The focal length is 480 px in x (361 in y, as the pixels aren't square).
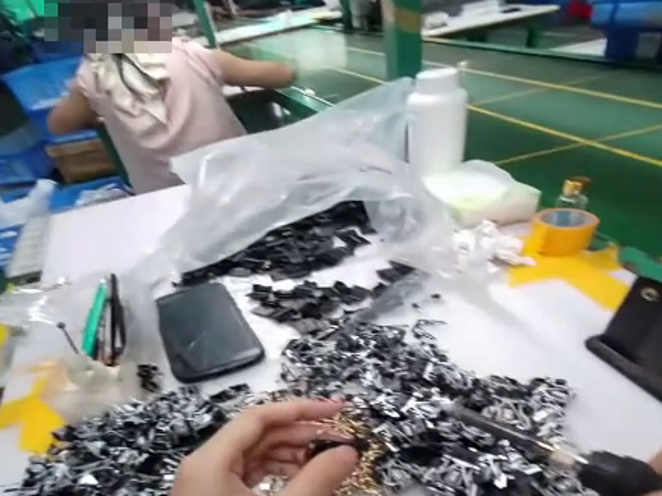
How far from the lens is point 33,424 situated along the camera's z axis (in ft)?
1.160

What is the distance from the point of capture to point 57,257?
25.98 inches

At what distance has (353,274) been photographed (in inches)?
20.64

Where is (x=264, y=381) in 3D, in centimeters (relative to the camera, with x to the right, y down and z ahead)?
(-5.5, 14.4, 37.0)

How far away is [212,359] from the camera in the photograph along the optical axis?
1.580 feet

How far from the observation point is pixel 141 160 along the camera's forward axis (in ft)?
4.286

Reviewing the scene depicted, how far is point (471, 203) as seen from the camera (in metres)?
0.585

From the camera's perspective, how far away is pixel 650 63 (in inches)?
46.54

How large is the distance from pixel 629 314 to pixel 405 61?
23.16 inches

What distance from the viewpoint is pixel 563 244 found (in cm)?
51.7

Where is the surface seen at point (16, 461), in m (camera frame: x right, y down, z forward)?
(-0.235, 0.208, 0.307)

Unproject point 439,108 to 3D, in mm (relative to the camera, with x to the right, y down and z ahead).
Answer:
(119, -202, 616)

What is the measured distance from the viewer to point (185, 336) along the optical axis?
53.4cm
